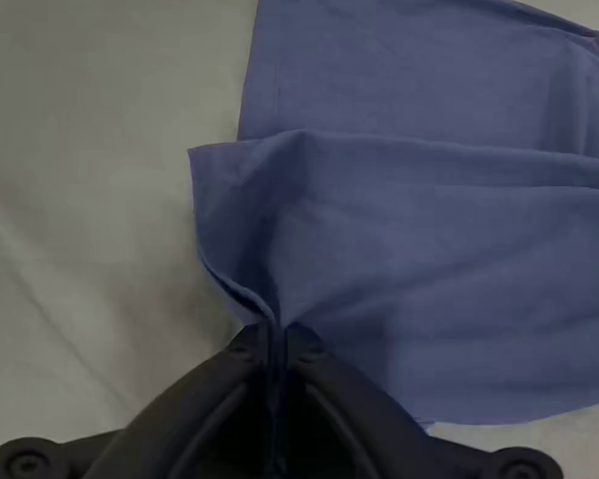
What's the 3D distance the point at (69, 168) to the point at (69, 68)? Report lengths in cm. ~9 cm
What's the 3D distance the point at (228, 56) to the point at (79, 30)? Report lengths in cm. ~14 cm
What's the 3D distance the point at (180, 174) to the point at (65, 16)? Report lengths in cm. ~22 cm
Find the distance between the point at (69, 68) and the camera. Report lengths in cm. ~19 cm
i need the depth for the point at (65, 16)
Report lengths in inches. ~8 in
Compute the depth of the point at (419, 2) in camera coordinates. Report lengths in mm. ~240 mm
